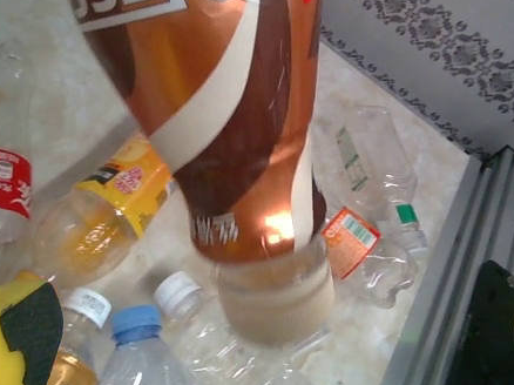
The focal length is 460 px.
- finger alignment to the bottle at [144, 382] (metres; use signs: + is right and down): -0.09, 0.20
